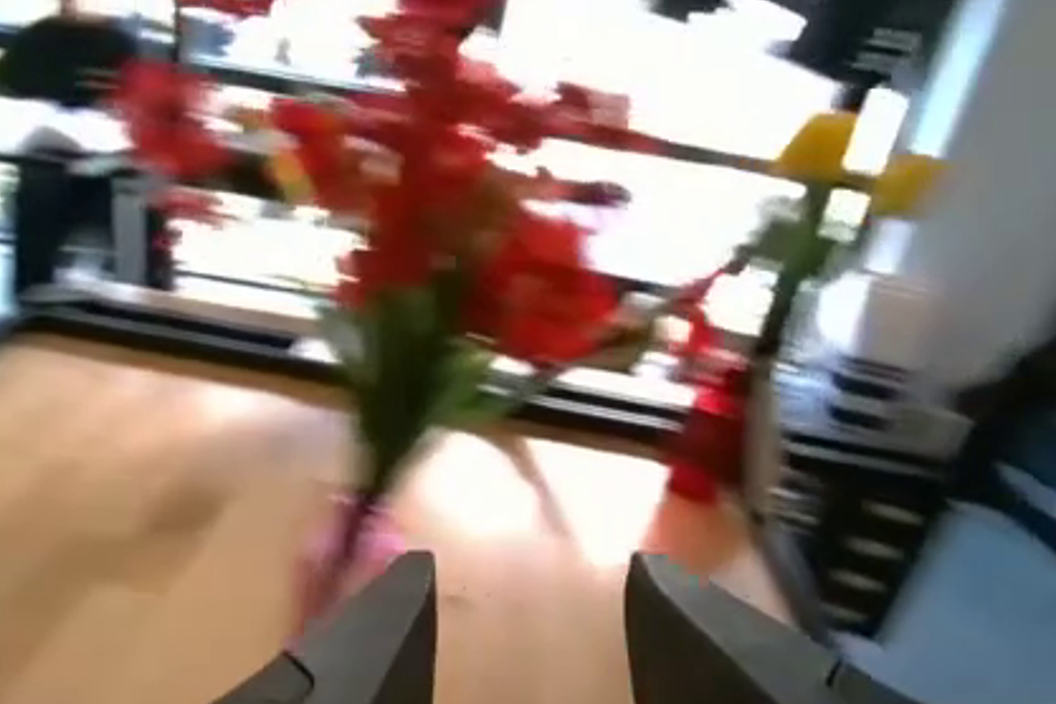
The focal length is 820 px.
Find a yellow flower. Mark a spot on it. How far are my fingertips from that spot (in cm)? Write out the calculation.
Where the fingertips would meet: pixel (508, 597), depth ~ 11.0 cm
Yellow flower: pixel (816, 150), depth ~ 57.4 cm
Ahead = object depth - fingertip depth = 57.4 - 11.0 = 46.4 cm
Right of the fingertips ~ 26.1 cm
Down from the fingertips ~ -23.3 cm
Straight-line distance = sqrt(ahead**2 + right**2 + down**2) = sqrt(46.4**2 + 26.1**2 + (-23.3)**2) = 58.1 cm
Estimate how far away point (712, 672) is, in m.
0.073
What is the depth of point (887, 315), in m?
2.974
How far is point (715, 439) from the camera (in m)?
0.721
